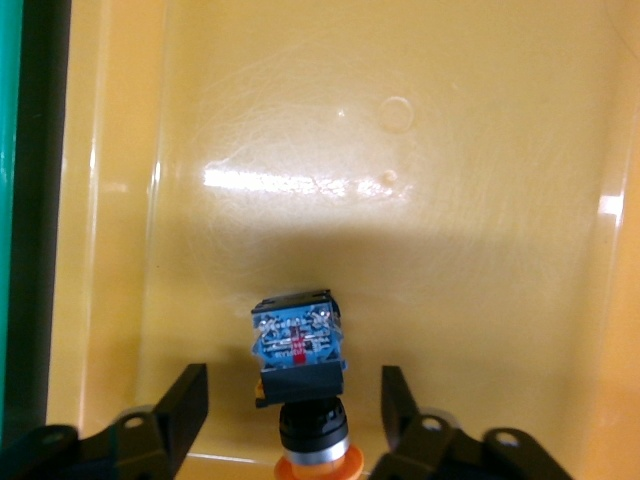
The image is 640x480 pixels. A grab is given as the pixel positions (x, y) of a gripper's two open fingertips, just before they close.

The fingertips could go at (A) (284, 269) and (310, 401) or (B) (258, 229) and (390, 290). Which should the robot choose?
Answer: A

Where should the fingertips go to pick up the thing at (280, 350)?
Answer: [[238, 346], [366, 330]]

